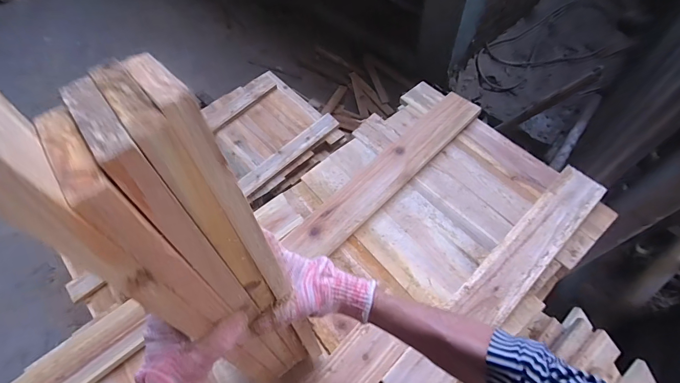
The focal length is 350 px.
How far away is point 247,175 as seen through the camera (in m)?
1.23

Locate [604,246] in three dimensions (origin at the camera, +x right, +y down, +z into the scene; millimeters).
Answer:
(826, 172, 1105)

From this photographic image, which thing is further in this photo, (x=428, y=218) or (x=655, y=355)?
(x=655, y=355)

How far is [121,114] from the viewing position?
0.19 meters

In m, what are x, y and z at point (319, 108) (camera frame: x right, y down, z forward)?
(-0.140, -0.573, 2.455)

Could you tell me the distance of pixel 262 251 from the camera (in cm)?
31.4

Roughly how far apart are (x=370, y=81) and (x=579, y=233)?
2243 mm

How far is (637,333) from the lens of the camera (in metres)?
1.24

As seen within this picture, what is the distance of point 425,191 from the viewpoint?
2.380 ft

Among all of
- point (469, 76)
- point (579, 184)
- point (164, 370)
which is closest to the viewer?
point (164, 370)

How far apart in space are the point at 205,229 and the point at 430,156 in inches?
23.36

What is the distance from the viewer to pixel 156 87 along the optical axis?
0.20 meters

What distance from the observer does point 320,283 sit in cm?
39.7

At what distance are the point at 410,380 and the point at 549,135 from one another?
2333 mm

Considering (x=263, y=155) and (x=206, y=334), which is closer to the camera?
(x=206, y=334)

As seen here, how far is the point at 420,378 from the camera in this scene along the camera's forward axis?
1.777 ft

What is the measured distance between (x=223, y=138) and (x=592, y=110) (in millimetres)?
2393

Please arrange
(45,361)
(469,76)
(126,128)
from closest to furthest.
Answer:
(126,128)
(45,361)
(469,76)

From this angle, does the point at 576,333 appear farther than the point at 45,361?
Yes

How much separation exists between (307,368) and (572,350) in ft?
2.72

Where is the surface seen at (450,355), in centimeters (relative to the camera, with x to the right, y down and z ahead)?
(11.7, 17.3, 37.4)

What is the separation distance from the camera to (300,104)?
1.42m

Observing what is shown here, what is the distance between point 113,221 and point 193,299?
11.5 cm
